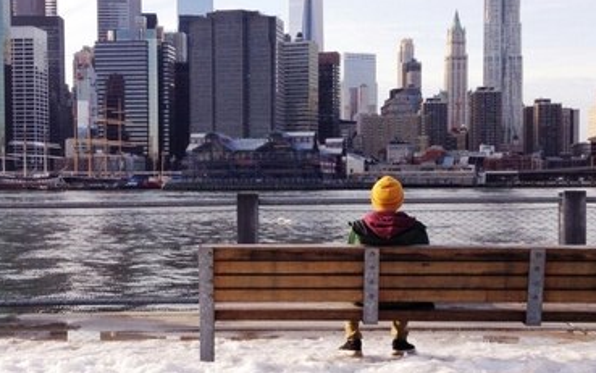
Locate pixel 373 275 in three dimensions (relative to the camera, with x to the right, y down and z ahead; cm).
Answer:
(47, 56, 634)

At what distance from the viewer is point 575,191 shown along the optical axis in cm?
938

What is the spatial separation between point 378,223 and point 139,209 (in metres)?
3.88

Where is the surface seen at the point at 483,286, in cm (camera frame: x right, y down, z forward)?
(116, 63, 636)

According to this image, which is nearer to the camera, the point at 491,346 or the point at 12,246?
the point at 491,346

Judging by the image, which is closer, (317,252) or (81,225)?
(317,252)

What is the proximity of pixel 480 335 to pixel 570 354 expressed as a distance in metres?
1.12

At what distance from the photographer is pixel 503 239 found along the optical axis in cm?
4086

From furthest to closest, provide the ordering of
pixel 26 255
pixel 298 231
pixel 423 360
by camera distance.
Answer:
pixel 298 231 > pixel 26 255 > pixel 423 360

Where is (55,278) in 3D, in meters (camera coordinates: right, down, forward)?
(-6.05, 2.30, 25.19)

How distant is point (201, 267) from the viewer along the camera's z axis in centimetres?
630

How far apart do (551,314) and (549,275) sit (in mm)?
261

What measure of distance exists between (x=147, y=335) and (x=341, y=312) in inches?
80.5

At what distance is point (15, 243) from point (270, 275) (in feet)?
113

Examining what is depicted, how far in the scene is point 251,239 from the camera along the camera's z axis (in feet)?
30.4

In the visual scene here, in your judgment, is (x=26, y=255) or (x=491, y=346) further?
(x=26, y=255)

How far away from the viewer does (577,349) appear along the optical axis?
6985 mm

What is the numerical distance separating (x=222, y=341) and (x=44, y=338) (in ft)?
4.65

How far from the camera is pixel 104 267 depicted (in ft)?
90.4

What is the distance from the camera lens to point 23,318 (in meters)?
8.89

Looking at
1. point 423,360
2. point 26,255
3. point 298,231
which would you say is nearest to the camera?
point 423,360

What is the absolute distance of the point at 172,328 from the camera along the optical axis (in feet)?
26.6

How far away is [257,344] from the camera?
23.7 feet
